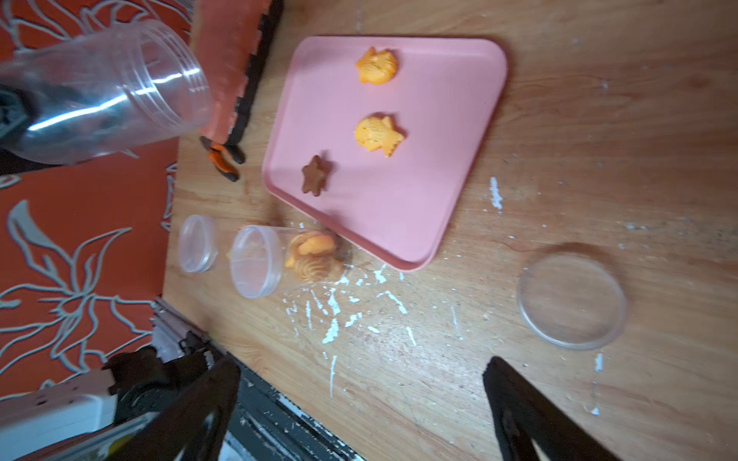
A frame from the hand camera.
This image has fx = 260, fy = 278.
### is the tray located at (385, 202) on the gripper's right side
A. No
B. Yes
B.

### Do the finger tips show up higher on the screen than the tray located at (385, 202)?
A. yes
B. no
B.

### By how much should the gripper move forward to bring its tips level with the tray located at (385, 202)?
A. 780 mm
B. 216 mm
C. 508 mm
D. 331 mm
B.

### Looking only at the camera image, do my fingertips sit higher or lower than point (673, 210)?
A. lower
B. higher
A.

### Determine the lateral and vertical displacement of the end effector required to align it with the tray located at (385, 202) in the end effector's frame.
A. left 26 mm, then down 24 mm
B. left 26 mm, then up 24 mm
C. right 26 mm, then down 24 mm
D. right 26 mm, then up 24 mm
C.

